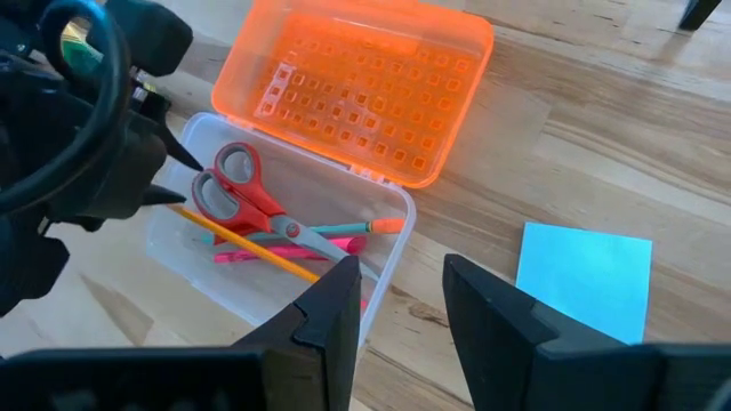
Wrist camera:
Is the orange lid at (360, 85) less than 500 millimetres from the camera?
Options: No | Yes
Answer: Yes
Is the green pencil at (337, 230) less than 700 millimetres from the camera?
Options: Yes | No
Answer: Yes
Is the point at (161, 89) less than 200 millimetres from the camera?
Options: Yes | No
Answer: No
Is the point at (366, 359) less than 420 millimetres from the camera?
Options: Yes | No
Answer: Yes
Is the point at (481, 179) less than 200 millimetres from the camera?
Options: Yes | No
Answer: No
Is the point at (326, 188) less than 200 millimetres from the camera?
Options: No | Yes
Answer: No
